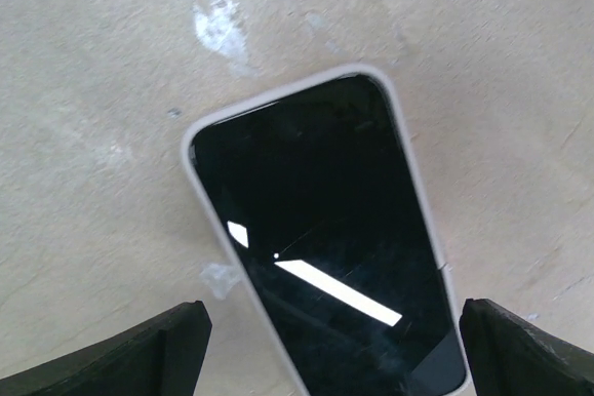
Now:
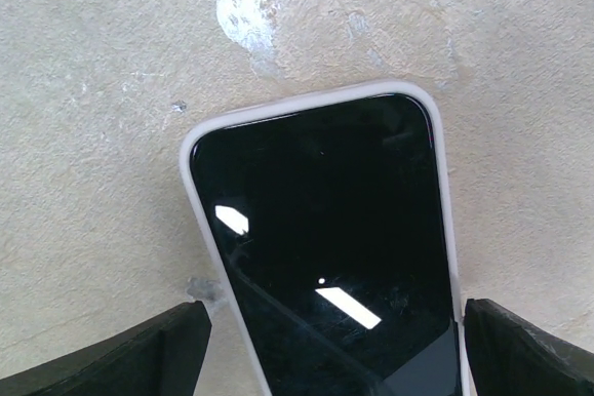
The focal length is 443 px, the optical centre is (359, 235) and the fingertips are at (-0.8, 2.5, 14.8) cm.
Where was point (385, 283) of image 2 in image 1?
[371, 243]
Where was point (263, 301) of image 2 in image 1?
[270, 274]
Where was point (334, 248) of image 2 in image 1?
[325, 223]
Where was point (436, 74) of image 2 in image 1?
[387, 53]
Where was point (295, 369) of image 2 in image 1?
[308, 330]
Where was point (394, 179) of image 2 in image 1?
[365, 149]
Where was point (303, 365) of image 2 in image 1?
[314, 326]
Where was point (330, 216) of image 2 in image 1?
[316, 192]
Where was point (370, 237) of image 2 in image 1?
[352, 204]
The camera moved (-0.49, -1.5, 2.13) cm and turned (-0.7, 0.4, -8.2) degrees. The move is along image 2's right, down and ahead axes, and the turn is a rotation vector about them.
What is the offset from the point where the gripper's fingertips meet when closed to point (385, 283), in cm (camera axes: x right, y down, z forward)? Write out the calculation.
In image 1: (371, 243)
Lens distortion: small
Corrected for the turn = (371, 243) rotated by (0.7, -0.4, 8.2) degrees = (367, 239)
Disparity in y = 239 - 283 = -44 px
Pixels from centre = 239 - 235 = 4 px
Depth = (focal length * move down - pixels from centre * move ahead) / disparity = (443 * (-1.5) - 4 * 2.13) / (-44) = (-664.5 - 8.52) / (-44) = -673.02 / (-44) = 15.3 cm
Right of the camera = (x - centre x) * depth / focal length = (385 - 359) * 15.3 / 443 = 0.9 cm
Down from the camera = (y - centre y) * depth / focal length = (283 - 235) * 15.3 / 443 = 1.7 cm
Offset = (right, down, depth) - fingertips = (0.9, 1.7, 15.3) - (-0.8, 2.5, 14.8) = (1.7, -0.8, 0.5) cm
Between the fingers? maybe
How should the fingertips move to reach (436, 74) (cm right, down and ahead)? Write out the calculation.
In image 1: (387, 53)
Lens distortion: small
Corrected for the turn = (387, 53) rotated by (0.7, -0.4, 8.2) degrees = (410, 52)
Disparity in x = 410 - 436 = -26 px
Pixels from centre = 410 - 359 = 51 px
Depth = (focal length * move right - pixels from centre * move ahead) / disparity = (443 * (-0.49) - 51 * 2.13) / (-26) = (-217.07 - 108.63) / (-26) = -325.7 / (-26) = 12.5 cm
Right of the camera = (x - centre x) * depth / focal length = (436 - 359) * 12.5 / 443 = 2.2 cm
Down from the camera = (y - centre y) * depth / focal length = (74 - 235) * 12.5 / 443 = -4.5 cm
Offset = (right, down, depth) - fingertips = (2.2, -4.5, 12.5) - (-0.8, 2.5, 14.8) = (3.0, -7.0, -2.3) cm
Between the fingers? no
